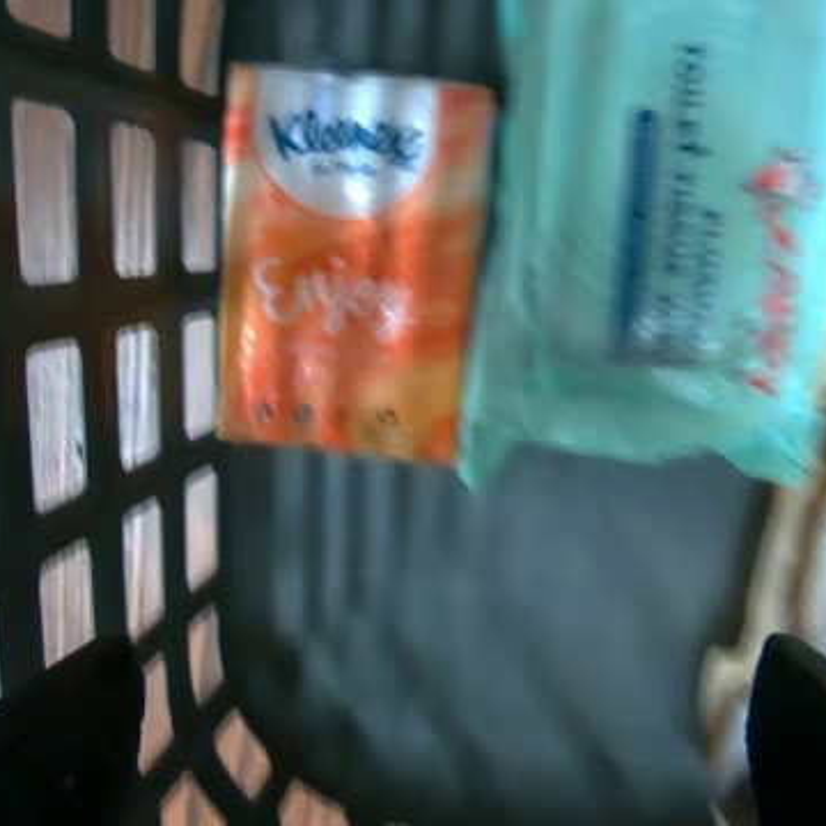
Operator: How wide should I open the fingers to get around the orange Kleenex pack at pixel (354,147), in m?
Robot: The orange Kleenex pack at pixel (354,147): about 0.050 metres.
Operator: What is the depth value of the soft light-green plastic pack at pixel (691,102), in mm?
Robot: It's 134 millimetres away.
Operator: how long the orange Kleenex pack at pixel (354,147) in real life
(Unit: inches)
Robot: It's 2.9 inches long.
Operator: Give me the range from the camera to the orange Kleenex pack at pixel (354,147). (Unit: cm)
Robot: Looks like 14.5 centimetres.
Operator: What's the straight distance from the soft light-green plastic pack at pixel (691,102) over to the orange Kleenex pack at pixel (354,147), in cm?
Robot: About 6.3 centimetres, straight-line.
